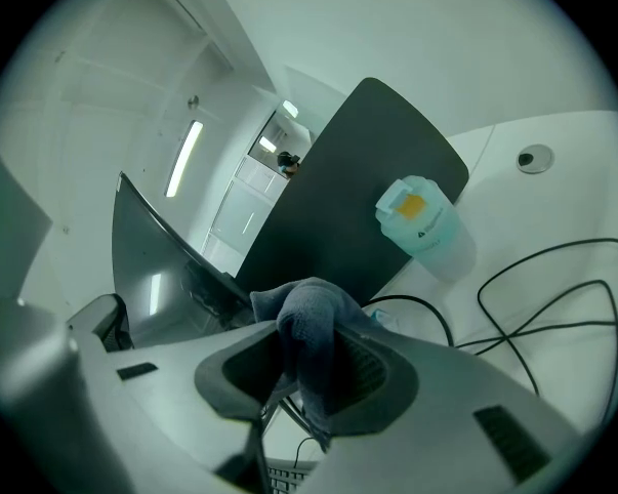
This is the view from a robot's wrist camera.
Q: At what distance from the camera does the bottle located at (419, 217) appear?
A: 13 cm
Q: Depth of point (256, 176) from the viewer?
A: 241 cm
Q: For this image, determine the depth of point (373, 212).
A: 22 cm
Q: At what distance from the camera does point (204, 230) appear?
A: 280 cm
